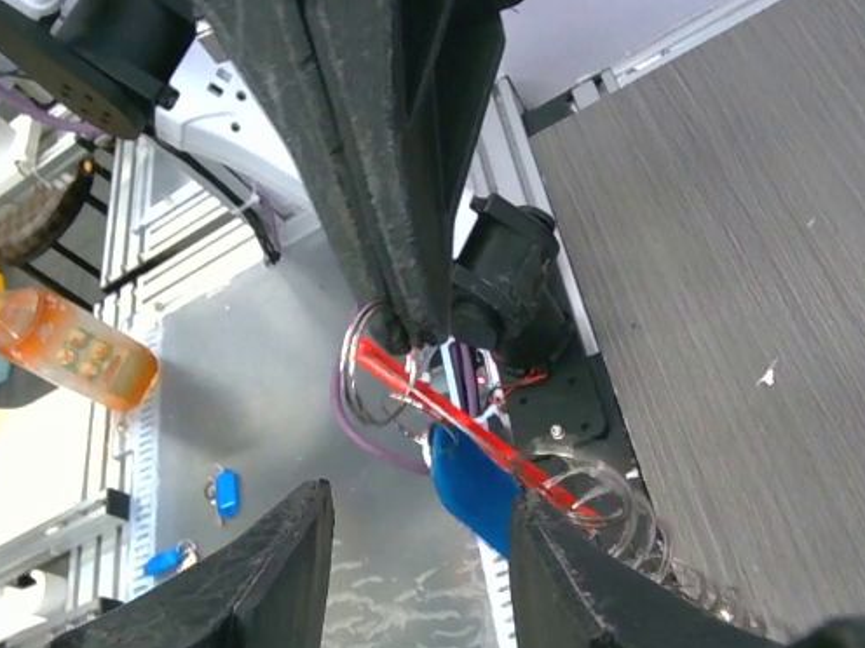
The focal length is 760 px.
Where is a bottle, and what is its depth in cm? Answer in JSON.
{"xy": [47, 335], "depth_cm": 72.6}
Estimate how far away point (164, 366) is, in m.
0.844
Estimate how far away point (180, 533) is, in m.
0.724
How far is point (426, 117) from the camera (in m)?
0.139
